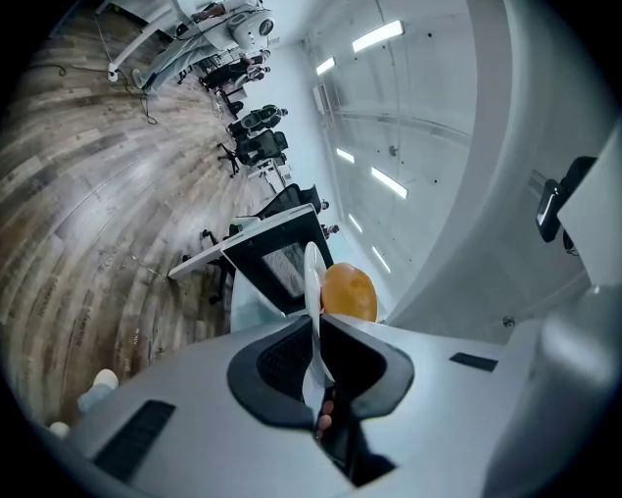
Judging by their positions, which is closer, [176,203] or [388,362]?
[388,362]

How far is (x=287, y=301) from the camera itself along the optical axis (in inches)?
19.12

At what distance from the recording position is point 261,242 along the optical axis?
13.00 inches

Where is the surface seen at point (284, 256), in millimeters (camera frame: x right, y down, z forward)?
(-67, 19, 372)

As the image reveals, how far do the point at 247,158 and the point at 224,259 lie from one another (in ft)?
6.20

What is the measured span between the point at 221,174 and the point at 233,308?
7.588 feet

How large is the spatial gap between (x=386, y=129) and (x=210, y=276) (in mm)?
3986

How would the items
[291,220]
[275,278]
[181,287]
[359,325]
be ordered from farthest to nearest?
[181,287], [275,278], [291,220], [359,325]

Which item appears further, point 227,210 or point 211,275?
point 227,210

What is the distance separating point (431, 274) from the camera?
63.20 inches

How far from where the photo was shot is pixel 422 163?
2.13m

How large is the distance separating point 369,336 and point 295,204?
1.22 meters

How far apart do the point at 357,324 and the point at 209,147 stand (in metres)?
2.74

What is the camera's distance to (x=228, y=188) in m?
2.02

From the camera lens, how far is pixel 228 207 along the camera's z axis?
1861 mm

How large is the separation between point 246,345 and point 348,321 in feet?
0.21

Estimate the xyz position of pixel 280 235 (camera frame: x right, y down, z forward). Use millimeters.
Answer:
(-69, -30, 333)

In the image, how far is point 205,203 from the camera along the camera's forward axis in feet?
4.46

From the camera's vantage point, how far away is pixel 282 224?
31.8cm

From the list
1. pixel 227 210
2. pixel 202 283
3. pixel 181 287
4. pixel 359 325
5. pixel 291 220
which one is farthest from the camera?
pixel 227 210

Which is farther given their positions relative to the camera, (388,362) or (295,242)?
(295,242)

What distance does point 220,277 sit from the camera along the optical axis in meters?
1.17

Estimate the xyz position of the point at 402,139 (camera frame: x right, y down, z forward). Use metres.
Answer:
(1.821, -2.171, 2.262)
